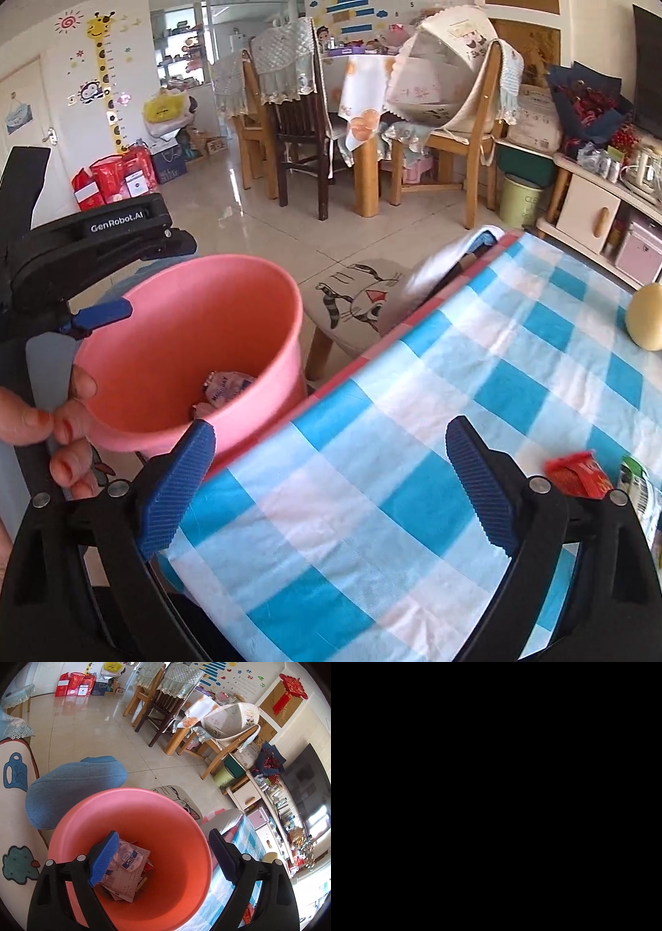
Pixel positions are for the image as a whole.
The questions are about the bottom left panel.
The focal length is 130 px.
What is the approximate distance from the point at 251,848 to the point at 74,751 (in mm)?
1238

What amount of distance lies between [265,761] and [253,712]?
0.555 metres

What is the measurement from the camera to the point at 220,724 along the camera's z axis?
1.078m

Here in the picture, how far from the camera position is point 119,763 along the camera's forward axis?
280 mm

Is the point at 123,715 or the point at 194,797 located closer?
the point at 194,797

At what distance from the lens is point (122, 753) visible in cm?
101.4

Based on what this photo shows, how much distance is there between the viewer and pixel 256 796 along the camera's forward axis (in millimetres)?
1153

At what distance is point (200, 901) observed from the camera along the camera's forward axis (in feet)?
0.411

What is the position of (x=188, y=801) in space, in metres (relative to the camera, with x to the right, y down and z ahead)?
(0.129, 0.020, 0.628)

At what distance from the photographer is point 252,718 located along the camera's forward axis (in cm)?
83.7

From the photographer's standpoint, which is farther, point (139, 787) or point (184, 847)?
point (139, 787)

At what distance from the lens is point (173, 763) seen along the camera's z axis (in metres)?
1.299

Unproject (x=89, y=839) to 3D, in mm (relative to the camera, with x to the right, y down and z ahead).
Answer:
(-126, 72, 182)

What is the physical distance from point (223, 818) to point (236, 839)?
8.1 cm

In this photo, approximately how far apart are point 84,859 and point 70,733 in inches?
51.47

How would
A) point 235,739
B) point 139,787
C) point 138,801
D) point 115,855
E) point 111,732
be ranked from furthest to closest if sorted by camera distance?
point 111,732, point 235,739, point 139,787, point 115,855, point 138,801

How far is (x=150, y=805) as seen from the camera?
21.3cm

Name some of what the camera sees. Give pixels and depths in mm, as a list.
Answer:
- blue cushion (72, 788): 190 mm
- pink bin (165, 827): 231 mm
